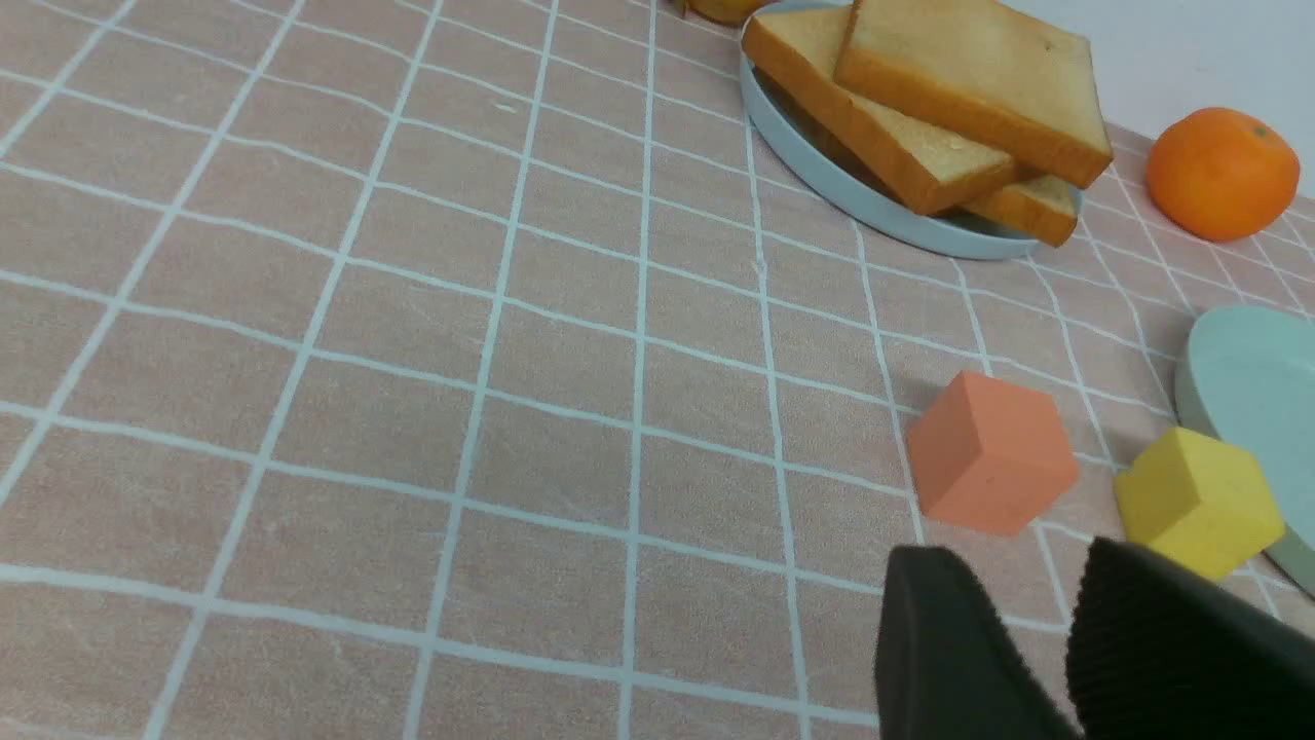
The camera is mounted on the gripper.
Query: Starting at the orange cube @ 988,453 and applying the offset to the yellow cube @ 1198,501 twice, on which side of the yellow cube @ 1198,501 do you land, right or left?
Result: right
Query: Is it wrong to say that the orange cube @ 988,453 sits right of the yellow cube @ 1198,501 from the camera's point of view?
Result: yes
